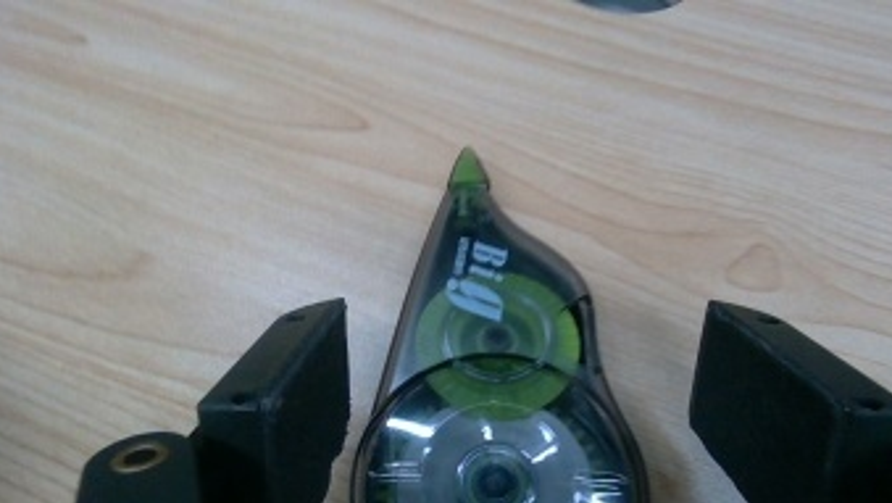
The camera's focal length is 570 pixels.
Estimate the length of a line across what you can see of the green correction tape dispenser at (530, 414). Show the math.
True size ~ 4.8 cm
Endpoints: (384, 369), (637, 448)
Apparent size = sqrt((637 - 384)**2 + (448 - 369)**2) = 265 px
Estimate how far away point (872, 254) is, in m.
0.13
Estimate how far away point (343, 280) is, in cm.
13.1
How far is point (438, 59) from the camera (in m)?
0.17
